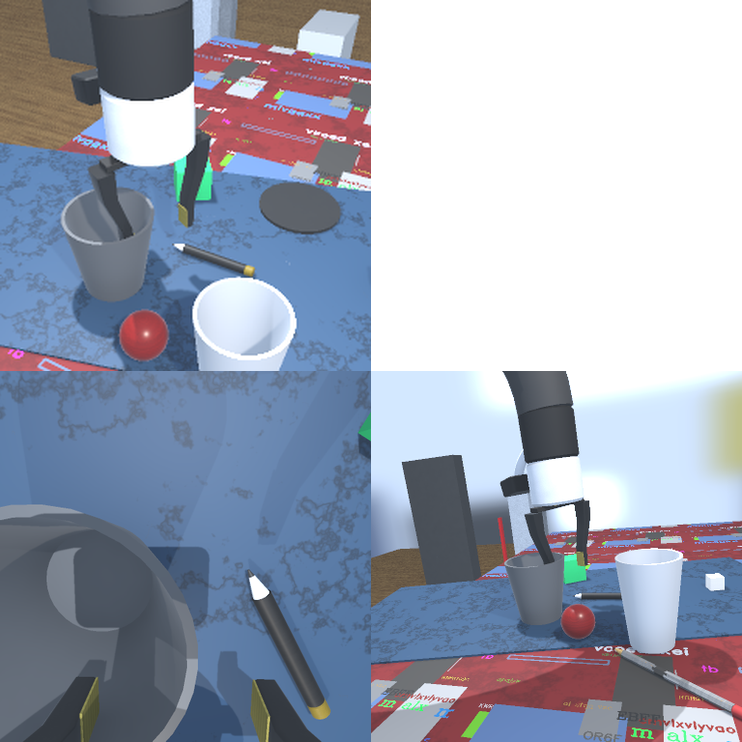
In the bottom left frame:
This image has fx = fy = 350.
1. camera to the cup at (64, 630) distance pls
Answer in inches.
Depth: 6.5 inches.
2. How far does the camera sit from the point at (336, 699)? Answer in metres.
Somewhere near 0.193 metres.
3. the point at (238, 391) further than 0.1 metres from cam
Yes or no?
Yes
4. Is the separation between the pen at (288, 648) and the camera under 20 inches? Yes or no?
Yes
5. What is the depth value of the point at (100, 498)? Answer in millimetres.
165 millimetres, roughly.
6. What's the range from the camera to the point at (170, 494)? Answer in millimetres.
The point at (170, 494) sits about 167 millimetres away.
